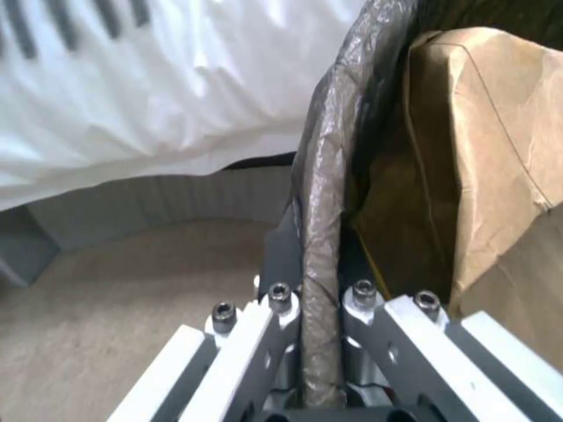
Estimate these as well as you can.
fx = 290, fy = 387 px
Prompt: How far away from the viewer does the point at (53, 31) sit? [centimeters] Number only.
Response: 35

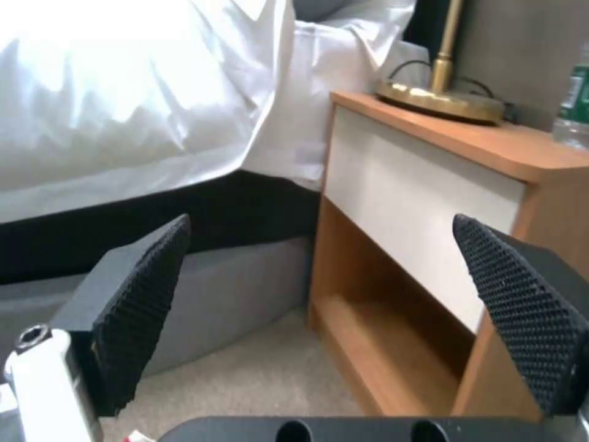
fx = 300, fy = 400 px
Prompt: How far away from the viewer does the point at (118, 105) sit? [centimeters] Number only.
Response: 40

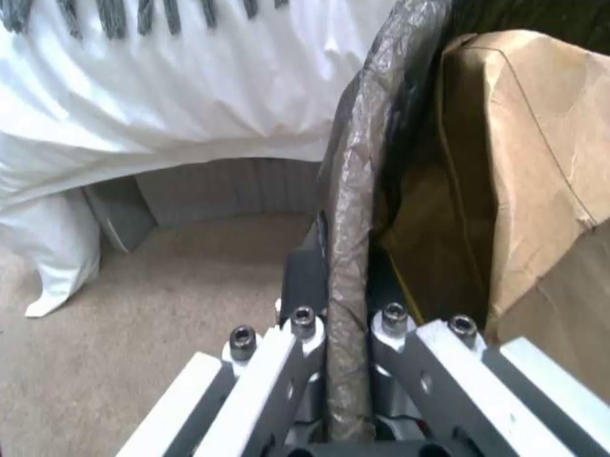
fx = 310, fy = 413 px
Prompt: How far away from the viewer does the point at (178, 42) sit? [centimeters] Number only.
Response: 41

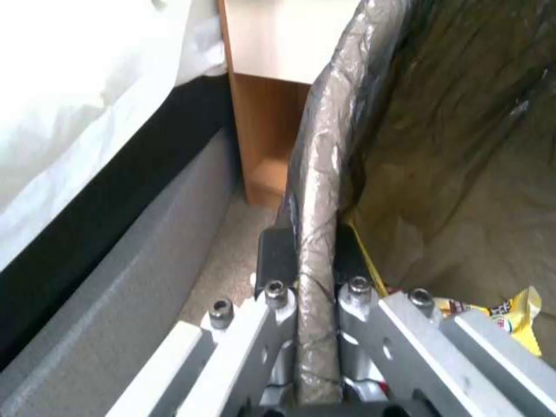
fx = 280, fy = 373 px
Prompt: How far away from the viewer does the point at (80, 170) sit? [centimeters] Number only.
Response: 33

